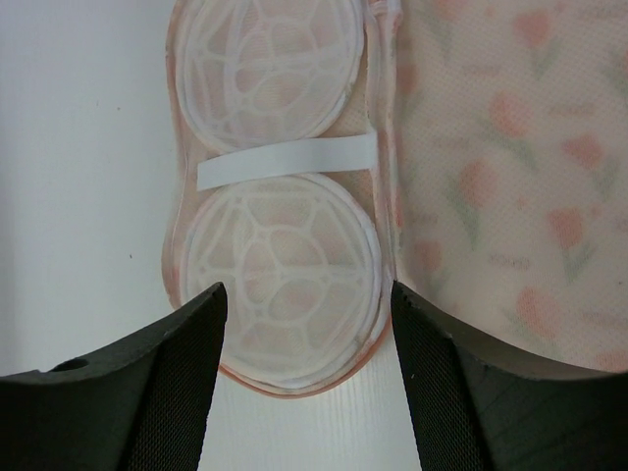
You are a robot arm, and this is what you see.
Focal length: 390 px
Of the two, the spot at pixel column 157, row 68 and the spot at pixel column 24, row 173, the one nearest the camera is the spot at pixel column 157, row 68.
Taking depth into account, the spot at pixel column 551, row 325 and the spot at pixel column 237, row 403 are 8.8 in apart.
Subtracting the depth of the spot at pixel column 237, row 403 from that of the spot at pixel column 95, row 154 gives 2.5 in.
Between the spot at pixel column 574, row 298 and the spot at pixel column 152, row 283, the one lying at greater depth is the spot at pixel column 152, row 283.
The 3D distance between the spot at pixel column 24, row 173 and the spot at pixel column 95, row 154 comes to 4.3 in.
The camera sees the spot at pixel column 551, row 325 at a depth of 8.5 in.
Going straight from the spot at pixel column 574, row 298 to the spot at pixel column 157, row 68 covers 13.9 in.
